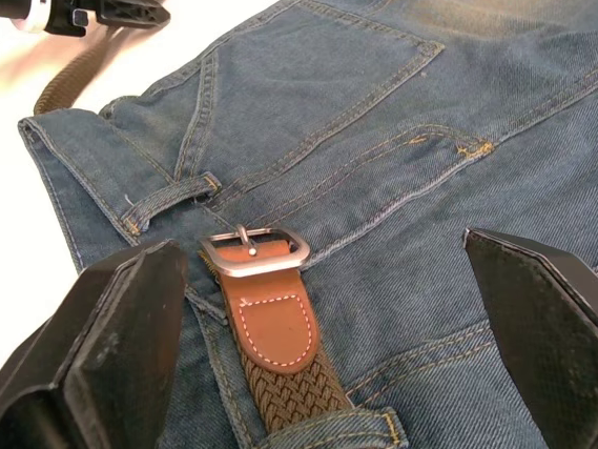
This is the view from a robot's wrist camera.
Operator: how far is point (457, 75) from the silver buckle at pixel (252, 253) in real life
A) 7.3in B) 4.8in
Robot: A
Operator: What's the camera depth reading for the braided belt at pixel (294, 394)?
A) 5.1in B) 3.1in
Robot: A
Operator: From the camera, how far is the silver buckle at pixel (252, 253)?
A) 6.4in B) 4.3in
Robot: A
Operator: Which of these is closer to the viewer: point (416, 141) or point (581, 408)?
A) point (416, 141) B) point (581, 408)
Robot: B
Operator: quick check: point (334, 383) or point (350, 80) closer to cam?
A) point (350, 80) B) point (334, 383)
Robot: B
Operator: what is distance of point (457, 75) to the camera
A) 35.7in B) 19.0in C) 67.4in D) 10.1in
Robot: D
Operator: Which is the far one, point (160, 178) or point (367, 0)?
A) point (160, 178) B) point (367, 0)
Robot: B
